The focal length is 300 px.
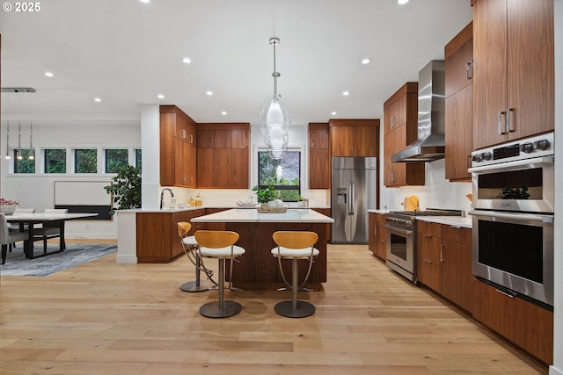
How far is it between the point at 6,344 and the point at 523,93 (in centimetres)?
408

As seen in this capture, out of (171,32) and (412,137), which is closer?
(171,32)

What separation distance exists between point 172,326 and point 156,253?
2618mm

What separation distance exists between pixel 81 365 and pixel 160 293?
142 cm

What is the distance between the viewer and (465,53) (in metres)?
3.05

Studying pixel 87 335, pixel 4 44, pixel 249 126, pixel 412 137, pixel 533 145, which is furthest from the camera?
pixel 249 126

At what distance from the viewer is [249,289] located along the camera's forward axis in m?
3.47

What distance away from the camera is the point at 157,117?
18.2 ft

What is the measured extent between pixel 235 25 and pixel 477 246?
2.99m

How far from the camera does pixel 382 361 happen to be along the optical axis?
2.02 metres

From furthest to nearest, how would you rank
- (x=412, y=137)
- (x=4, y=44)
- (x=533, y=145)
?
1. (x=412, y=137)
2. (x=4, y=44)
3. (x=533, y=145)

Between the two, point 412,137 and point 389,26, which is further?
point 412,137

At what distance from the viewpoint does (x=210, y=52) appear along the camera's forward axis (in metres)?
3.52

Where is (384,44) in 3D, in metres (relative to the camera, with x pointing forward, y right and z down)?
(3.32, 1.15, -1.59)

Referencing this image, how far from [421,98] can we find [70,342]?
4.60 meters

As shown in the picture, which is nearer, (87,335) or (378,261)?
(87,335)

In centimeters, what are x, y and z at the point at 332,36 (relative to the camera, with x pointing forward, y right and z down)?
(314, 54, -159)

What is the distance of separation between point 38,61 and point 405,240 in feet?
17.1

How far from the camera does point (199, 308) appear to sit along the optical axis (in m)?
2.92

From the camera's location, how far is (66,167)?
24.2 feet

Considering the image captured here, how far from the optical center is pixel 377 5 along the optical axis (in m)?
2.65

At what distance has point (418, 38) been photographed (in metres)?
3.20

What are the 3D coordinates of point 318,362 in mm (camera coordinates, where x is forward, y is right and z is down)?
(1997, 249, 1168)
